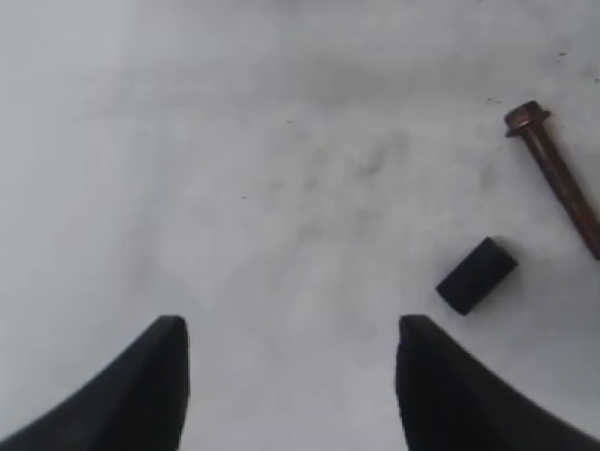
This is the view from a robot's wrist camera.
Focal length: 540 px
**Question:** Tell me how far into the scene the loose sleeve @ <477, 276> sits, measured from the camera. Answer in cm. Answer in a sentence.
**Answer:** It's roughly 24 centimetres from the lens.

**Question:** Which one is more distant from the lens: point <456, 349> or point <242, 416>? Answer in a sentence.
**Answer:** My answer is point <242, 416>.

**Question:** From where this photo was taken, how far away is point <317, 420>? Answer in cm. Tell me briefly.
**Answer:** Roughly 28 centimetres from the viewpoint.

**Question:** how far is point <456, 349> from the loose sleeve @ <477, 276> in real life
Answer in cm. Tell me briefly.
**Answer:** Close to 15 centimetres.

